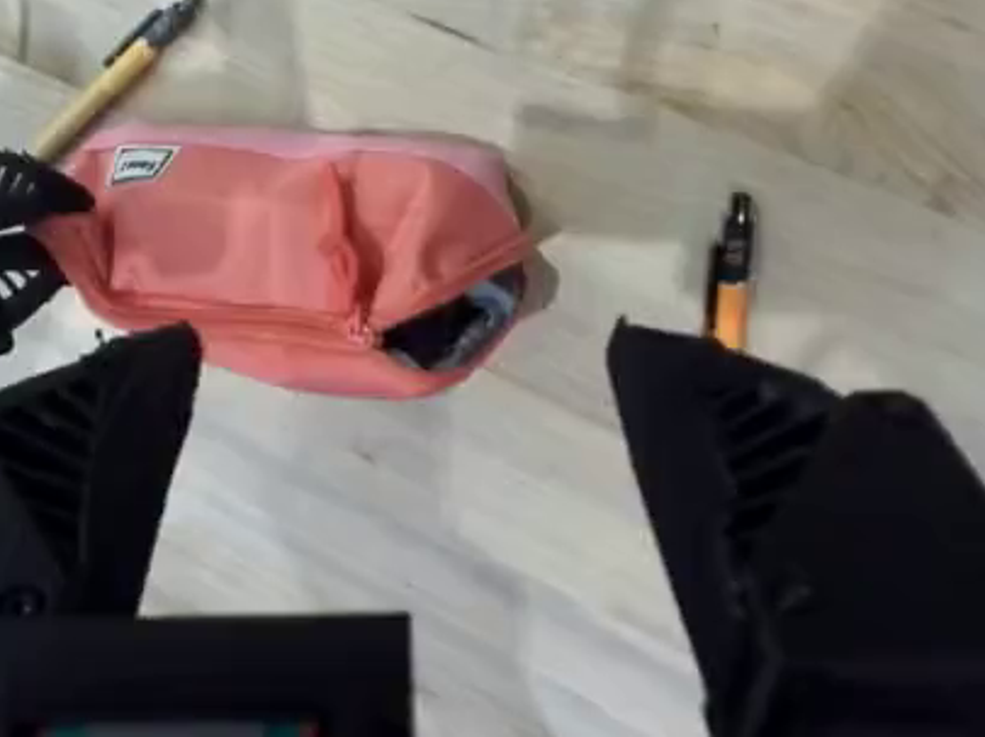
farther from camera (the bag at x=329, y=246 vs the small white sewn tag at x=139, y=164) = small white sewn tag
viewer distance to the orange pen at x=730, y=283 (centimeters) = 33.0
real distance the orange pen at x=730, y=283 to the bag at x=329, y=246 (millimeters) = 149
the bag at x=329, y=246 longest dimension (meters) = 0.188
